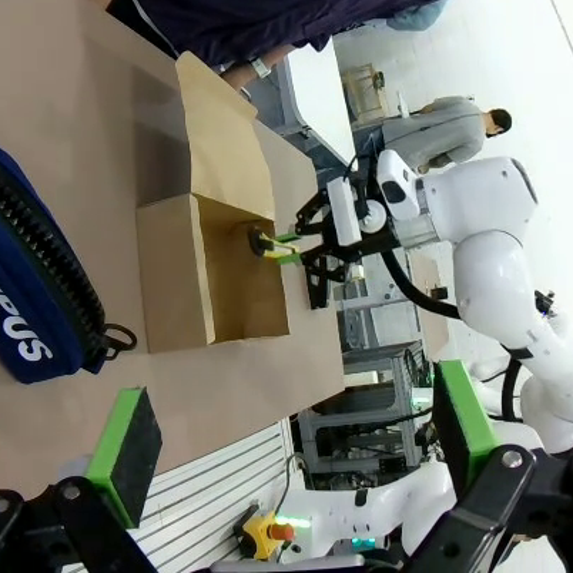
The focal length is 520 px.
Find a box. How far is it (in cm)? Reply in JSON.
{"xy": [200, 251], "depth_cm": 59.3}
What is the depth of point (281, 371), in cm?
92.4
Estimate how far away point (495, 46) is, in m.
4.152
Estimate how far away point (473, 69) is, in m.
4.237
